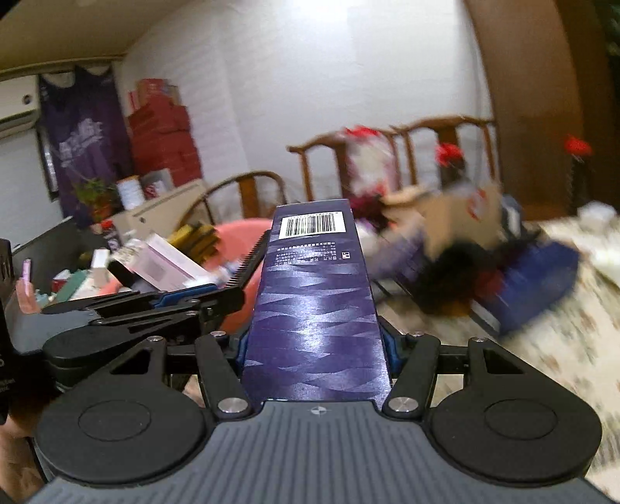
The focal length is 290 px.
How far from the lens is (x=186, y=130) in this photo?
1665mm

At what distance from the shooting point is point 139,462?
0.032 m

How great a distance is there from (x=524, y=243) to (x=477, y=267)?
124 millimetres

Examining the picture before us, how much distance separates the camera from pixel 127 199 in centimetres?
128.3

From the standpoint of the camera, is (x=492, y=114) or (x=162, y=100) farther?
(x=162, y=100)

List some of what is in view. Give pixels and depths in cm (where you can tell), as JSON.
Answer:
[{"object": "floral tablecloth", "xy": [550, 349], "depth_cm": 23.0}, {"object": "pink basin", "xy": [232, 241], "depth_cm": 58.1}, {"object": "long dark purple box", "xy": [316, 306], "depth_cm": 11.1}, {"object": "comb", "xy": [247, 263]}]

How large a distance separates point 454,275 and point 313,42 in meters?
1.523

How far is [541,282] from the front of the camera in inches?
9.95

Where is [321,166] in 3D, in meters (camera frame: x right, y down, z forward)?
(0.014, -0.456, 1.567)

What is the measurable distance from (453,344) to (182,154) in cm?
182.8

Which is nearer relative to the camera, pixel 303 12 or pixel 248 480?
pixel 248 480

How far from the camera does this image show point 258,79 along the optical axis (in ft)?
4.789

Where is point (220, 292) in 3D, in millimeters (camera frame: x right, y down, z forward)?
(-59, 26, 165)

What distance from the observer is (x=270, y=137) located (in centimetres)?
160.3

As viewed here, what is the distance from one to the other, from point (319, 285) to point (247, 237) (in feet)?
1.541

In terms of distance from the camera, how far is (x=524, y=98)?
2.793ft

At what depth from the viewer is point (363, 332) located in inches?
3.87

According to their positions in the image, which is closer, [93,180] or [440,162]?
[440,162]
